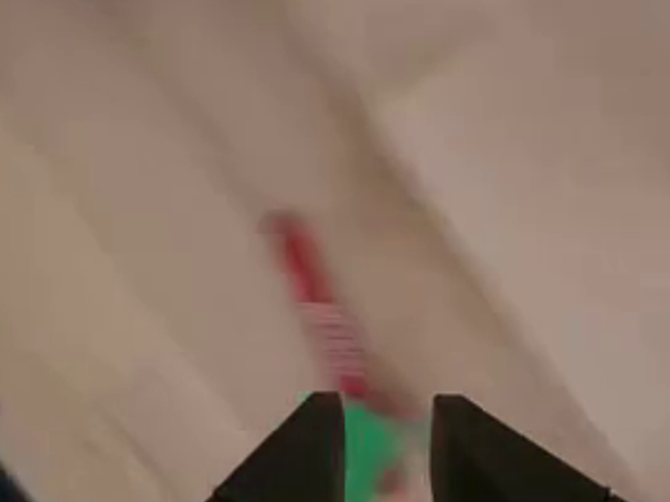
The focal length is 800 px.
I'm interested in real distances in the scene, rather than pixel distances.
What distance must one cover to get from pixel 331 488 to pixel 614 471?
143 mm

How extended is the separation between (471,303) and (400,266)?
20mm

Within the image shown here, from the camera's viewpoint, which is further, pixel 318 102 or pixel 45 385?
pixel 45 385

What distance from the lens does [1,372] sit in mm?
262

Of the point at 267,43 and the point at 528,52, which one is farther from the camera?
the point at 267,43

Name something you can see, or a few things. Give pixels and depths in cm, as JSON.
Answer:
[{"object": "red crayon", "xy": [323, 321], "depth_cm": 21.6}, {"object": "green eraser", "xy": [375, 463], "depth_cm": 22.6}]

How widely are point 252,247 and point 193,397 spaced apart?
0.054 meters

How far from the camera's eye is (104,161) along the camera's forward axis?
22.3 centimetres

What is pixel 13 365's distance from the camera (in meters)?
0.259

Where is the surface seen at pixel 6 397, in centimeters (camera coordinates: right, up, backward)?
(-11.1, -5.0, -26.6)

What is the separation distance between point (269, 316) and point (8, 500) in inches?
5.45

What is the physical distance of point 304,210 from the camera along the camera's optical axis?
0.208 metres

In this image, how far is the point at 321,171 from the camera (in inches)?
7.99

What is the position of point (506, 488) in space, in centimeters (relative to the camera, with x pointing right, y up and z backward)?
(1.6, -2.3, -7.6)

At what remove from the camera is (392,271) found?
20.4 centimetres

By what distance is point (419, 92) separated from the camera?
7.38 inches

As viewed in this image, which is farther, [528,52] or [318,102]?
[318,102]

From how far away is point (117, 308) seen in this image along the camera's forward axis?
23.9cm
